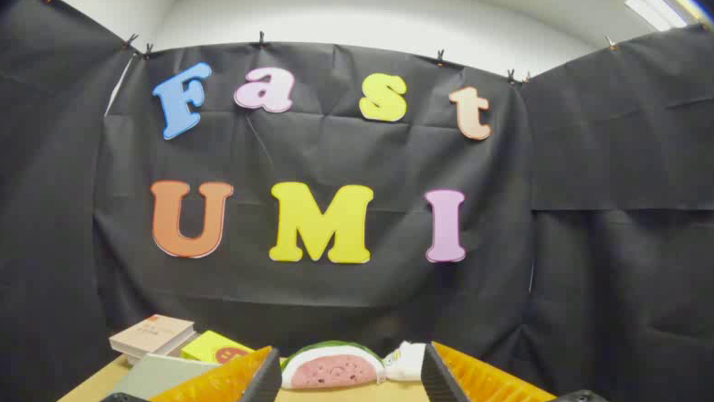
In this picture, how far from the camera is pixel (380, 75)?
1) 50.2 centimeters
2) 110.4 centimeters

2) 110.4 centimeters

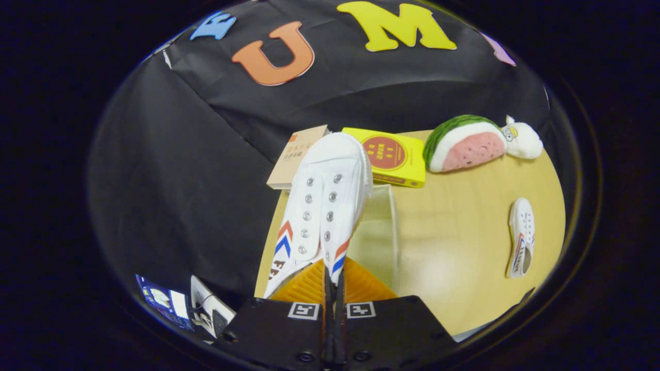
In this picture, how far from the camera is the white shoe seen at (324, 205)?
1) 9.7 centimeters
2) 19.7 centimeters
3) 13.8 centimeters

3) 13.8 centimeters

